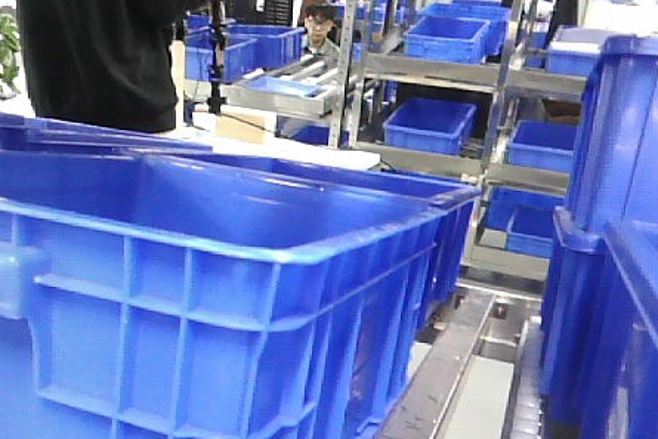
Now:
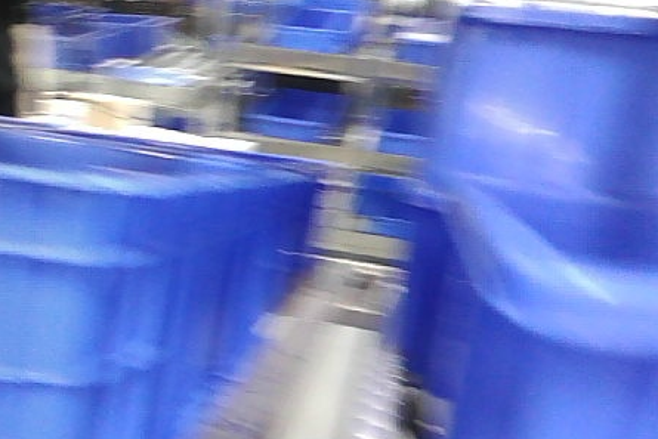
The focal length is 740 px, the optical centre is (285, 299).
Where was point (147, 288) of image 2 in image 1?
[310, 345]
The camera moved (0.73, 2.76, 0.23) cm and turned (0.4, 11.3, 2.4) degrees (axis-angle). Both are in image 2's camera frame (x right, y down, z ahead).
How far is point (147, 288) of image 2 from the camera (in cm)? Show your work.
Match in image 1: (310, 345)
Lens distortion: small
Corrected for the turn = (310, 345) rotated by (-0.4, -11.3, -2.4) degrees = (165, 353)
Disparity in y = 353 − 288 = 65 px
Pixels from centre = 353 − 299 = 54 px
Depth = (focal length × move down − pixels from centre × move ahead) ÷ disparity = (740 × 2.76 − 54 × 0.23) ÷ 65 = (2042.4 − 12.42) ÷ 65 = 2029.98 ÷ 65 = 31.2 cm
